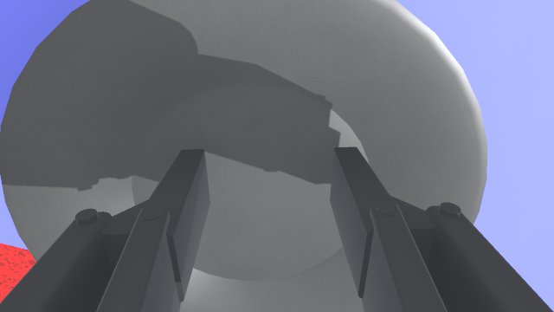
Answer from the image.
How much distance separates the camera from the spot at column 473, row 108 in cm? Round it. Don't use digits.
eleven centimetres
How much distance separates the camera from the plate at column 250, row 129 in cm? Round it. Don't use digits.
twelve centimetres
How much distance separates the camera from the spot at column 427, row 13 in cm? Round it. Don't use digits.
eleven centimetres
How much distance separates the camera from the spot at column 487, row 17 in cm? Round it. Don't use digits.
eleven centimetres
